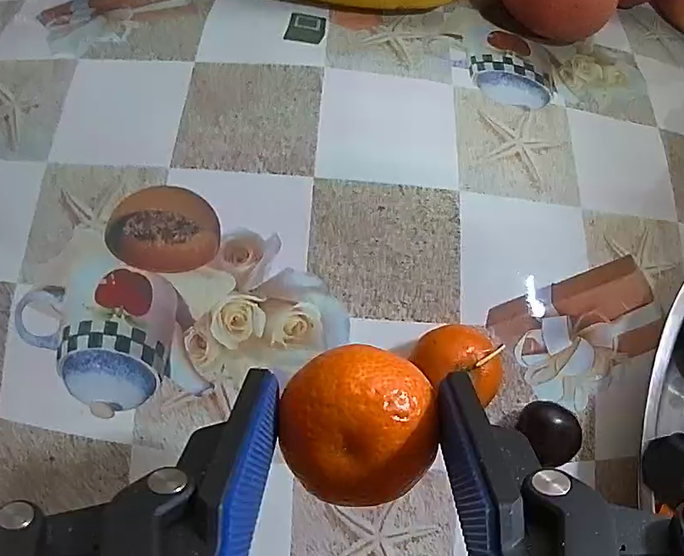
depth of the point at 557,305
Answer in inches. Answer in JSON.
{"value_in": 8.8}

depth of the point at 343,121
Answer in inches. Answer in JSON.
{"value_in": 9.4}

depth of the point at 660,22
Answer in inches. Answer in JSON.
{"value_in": 11.9}

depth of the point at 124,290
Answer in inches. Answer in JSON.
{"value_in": 8.3}

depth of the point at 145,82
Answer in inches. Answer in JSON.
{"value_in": 9.4}

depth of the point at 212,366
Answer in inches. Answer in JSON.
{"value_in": 8.1}

